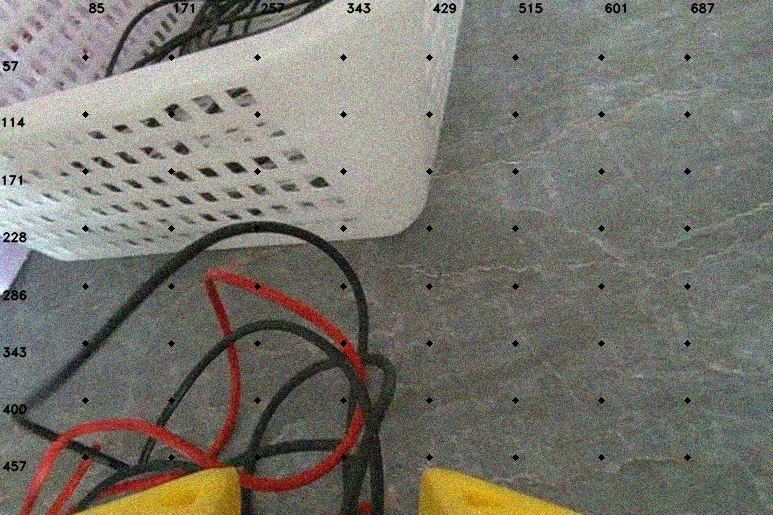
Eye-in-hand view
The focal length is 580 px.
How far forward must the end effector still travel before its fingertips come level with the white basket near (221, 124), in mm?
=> 83 millimeters
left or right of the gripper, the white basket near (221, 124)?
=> left
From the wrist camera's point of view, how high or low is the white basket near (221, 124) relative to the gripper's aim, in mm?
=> up: 44 millimeters
